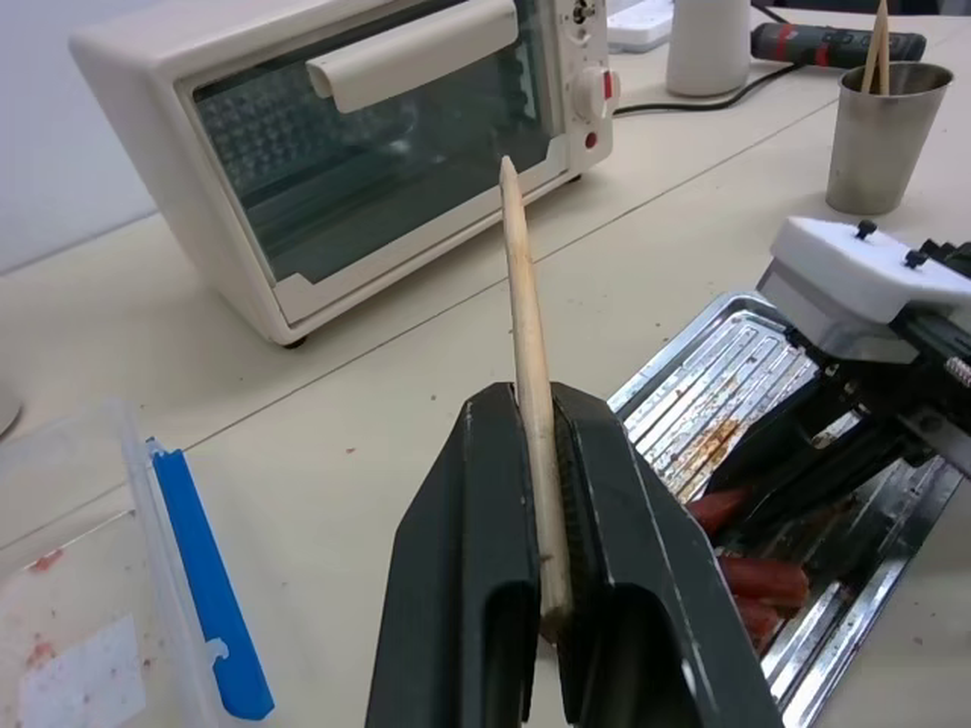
Of the cup and the wooden skewer near x=534, y=395, the more distant from the viewpoint is the cup.
distance from the sausage near x=774, y=583 to the wooden skewer near x=534, y=395 is roughly 7.0 inches
Depth-wise, of the sausage near x=774, y=583 and the silver tray, the nearer is the sausage.
At full length, the cup measures close to 3.8 inches.
distance from the silver tray near x=686, y=408 to the cup near x=882, y=129 is roughly 9.2 inches
